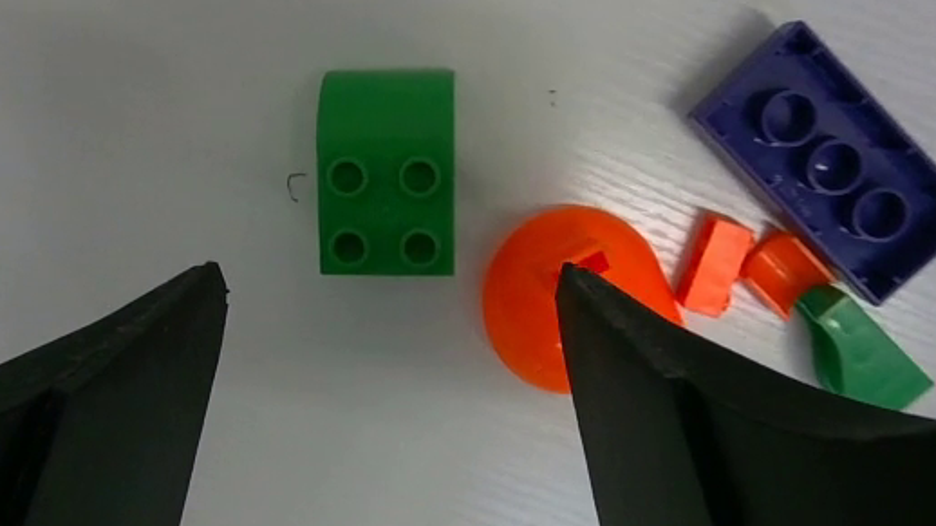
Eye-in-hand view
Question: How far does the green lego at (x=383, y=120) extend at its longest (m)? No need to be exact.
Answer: 0.05m

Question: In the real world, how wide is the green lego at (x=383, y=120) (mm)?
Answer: 30mm

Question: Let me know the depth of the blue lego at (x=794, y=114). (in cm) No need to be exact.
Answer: 16cm

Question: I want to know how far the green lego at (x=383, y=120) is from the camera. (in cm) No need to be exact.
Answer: 16cm

